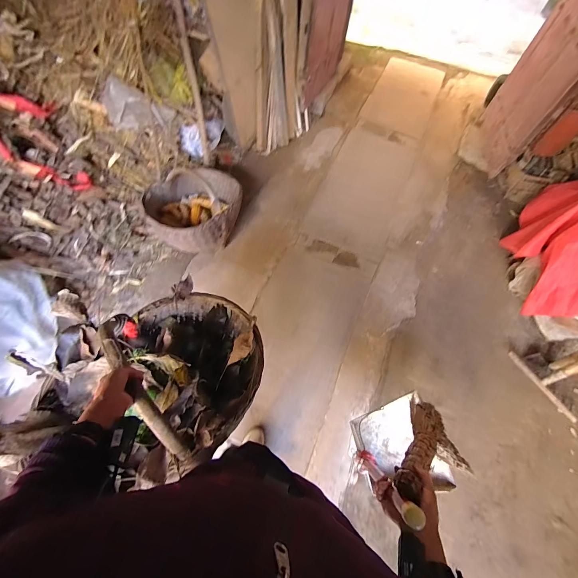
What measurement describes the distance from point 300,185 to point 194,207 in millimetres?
609

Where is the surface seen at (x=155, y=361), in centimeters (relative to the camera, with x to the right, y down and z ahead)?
(-33.2, 18.0, 74.1)

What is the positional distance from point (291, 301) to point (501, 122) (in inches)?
60.28

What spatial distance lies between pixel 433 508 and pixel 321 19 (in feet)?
6.36

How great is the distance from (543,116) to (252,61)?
1415 millimetres

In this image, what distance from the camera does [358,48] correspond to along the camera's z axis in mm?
2162

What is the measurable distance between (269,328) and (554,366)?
1284mm

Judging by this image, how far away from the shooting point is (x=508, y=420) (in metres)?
1.22

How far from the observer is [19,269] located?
120.9cm

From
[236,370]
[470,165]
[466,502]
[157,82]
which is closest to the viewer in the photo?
[236,370]

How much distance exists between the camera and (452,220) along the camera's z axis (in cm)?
175.3

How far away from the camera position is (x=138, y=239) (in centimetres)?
146.7

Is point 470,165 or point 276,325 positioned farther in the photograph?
point 470,165

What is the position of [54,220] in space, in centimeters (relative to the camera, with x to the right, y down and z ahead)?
(-103.8, -30.5, 132.2)

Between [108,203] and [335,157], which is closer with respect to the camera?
[108,203]

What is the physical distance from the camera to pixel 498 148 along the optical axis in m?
1.63

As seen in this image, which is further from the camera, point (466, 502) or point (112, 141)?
point (112, 141)

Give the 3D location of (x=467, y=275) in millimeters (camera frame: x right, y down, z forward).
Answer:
(918, -71, 1539)

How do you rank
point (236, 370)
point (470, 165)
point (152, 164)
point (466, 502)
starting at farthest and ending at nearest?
point (470, 165) > point (152, 164) > point (466, 502) > point (236, 370)

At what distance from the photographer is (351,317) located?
138.5 centimetres

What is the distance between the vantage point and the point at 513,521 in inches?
42.73

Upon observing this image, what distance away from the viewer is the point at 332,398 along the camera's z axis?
4.017ft

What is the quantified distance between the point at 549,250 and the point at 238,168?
5.266ft
